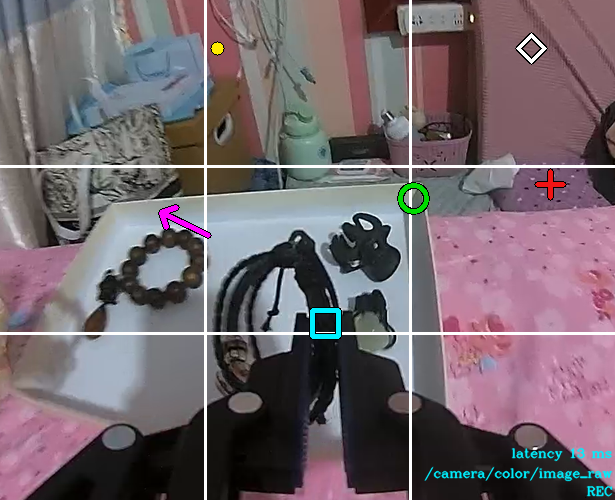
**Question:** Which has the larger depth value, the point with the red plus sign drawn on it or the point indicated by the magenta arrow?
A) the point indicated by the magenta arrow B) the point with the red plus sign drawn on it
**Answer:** B) the point with the red plus sign drawn on it

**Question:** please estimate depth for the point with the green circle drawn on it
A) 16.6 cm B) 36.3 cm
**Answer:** B) 36.3 cm

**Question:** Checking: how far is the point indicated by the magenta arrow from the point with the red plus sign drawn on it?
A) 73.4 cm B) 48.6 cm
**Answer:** A) 73.4 cm

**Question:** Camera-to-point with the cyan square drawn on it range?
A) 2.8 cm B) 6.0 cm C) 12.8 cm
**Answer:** C) 12.8 cm

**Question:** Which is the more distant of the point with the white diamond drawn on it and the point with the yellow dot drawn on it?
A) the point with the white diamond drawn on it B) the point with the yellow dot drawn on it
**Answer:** B) the point with the yellow dot drawn on it

